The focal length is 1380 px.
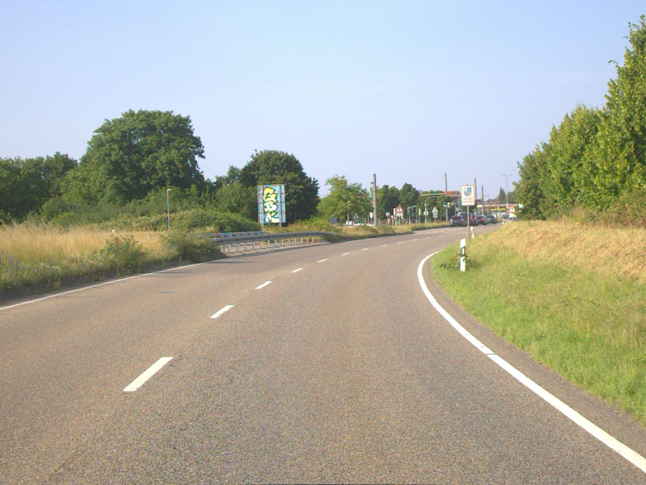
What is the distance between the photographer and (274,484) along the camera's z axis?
7.87 metres

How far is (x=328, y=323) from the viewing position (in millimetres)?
19935

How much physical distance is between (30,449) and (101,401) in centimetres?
234

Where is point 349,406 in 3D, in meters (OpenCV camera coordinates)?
(0.22, 1.33, 11.30)

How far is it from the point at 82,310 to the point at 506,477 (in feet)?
48.6

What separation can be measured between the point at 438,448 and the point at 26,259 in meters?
18.0

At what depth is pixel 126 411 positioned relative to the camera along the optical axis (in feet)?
35.5

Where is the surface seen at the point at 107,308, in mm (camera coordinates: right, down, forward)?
(-3491, 1063, 22445)

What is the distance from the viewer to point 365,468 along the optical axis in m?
8.56

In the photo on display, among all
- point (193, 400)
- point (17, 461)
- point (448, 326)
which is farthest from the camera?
point (448, 326)

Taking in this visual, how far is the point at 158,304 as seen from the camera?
2387cm

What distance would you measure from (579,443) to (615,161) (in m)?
31.0

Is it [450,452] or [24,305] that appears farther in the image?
[24,305]

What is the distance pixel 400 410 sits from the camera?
11.1 metres

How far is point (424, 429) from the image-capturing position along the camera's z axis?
1014 cm

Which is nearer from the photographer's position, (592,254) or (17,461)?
(17,461)

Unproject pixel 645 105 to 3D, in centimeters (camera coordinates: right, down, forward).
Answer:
(897, -378, 3841)

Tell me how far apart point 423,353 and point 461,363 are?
3.63 ft

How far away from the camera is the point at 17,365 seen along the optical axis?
13989 mm

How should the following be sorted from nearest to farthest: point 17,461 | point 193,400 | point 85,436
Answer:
point 17,461 < point 85,436 < point 193,400

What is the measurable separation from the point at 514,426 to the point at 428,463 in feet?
6.21

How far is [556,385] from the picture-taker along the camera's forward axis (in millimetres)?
12790

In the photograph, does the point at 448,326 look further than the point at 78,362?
Yes
